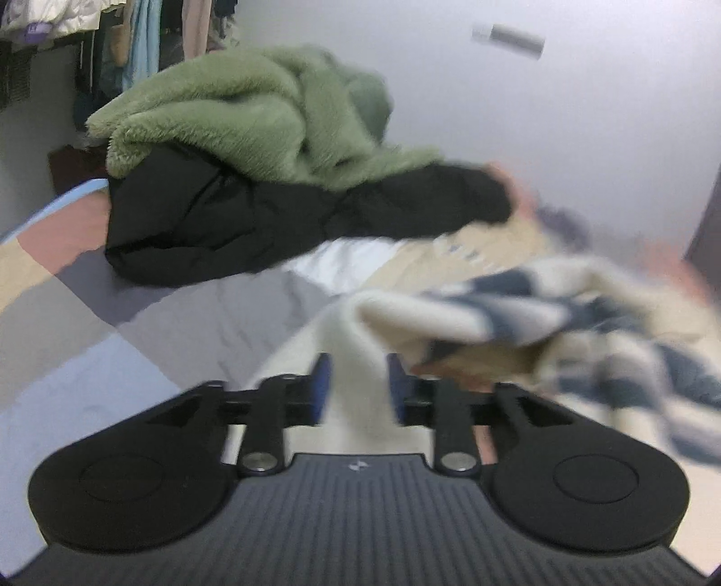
- Looking at this photo, what's the depth of the small grey fitting at pixel (507, 38)?
- ~121.3 cm
- From the camera's point of view, which is nearer: the surface at (148, 173) or the surface at (509, 44)?
- the surface at (148, 173)
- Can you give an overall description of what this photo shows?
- A black gripper is in the foreground, facing a surface covered with a multicoloured patchwork-style cloth. On it lie a fuzzy green blanket, a black piece of fabric and a cream-and-blue striped one. Behind are a pale wall and, at the upper left, some hanging clothes.
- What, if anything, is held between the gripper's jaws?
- The gripper's jaws are open and do not appear to be holding anything.
- How far back from the lens is the surface at (198, 338)?
- ~27.8 cm
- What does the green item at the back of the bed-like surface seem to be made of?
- Soft, fleecy fabric
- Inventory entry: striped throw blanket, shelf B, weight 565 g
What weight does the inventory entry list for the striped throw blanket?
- 565 g
